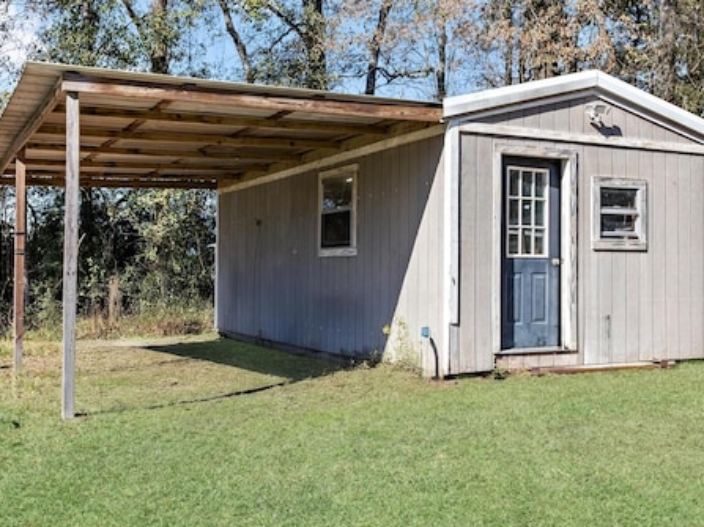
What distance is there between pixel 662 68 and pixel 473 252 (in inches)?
379

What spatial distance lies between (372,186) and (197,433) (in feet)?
11.9

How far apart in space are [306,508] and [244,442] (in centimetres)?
120

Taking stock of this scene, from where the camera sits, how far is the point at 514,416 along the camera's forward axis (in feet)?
17.4

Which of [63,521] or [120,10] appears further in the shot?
[120,10]

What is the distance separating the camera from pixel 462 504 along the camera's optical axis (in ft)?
11.8

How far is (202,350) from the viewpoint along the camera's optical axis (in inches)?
393

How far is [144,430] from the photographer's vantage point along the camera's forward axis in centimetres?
502

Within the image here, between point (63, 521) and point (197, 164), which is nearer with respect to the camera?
point (63, 521)

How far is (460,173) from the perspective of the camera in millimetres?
6844

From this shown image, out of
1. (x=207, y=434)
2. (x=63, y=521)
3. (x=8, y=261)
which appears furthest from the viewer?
(x=8, y=261)

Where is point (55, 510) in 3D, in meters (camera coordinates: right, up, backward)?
(-1.27, -1.06, -3.57)

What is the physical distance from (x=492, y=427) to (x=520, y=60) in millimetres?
11709

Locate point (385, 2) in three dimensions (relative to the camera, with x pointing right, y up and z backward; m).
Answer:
(0.63, 4.94, -16.01)

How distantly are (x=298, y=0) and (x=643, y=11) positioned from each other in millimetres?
6687

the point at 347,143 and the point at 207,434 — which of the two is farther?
the point at 347,143

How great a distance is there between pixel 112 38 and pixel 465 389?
9.87m

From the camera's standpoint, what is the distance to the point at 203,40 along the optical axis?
15.2 metres

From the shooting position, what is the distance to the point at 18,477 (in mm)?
4063

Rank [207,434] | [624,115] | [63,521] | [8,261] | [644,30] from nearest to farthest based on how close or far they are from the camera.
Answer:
[63,521], [207,434], [624,115], [8,261], [644,30]

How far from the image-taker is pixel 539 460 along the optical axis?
4273 mm

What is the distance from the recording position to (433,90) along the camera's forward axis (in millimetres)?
17308

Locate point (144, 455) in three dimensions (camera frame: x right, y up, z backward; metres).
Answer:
(-1.10, -1.02, -4.43)
